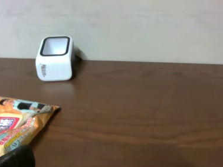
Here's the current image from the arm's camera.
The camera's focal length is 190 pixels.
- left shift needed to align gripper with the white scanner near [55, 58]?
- Yes
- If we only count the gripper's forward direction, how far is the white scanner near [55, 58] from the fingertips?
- 385 millimetres
